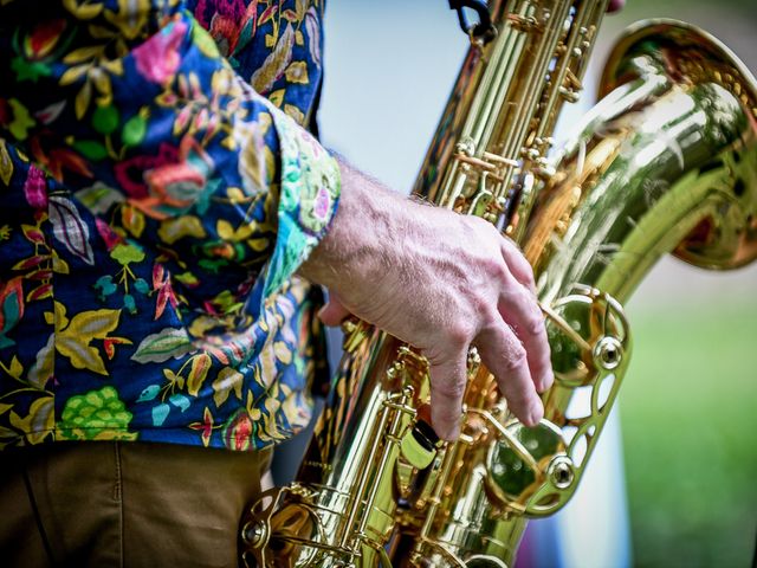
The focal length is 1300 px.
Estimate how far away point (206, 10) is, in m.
1.048
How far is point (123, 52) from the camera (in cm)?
84.8
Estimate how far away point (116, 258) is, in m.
1.016
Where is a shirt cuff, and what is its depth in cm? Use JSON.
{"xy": [301, 199], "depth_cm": 90.6}
